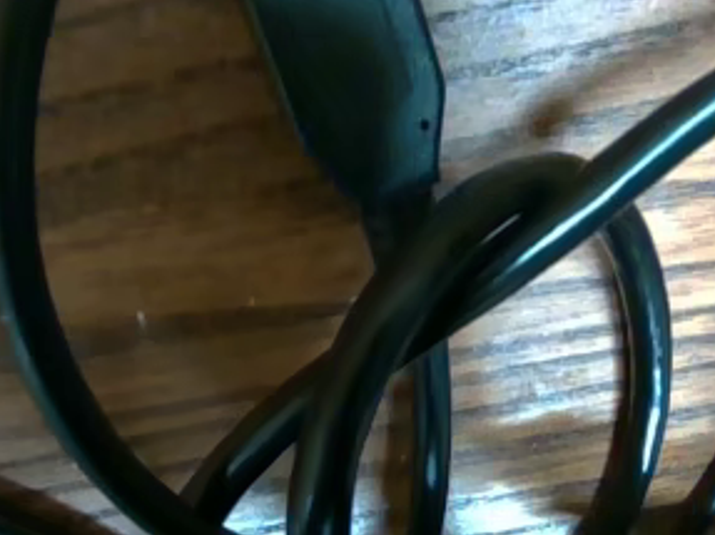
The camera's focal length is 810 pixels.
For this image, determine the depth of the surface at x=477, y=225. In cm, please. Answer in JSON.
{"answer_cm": 8.1}
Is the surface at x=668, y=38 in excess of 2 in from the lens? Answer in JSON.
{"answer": true}
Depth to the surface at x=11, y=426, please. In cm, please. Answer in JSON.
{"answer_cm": 9.7}
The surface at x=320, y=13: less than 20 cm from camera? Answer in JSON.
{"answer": true}
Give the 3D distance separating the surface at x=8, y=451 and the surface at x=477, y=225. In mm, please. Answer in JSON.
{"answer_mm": 61}
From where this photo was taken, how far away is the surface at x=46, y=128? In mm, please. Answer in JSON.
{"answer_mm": 88}
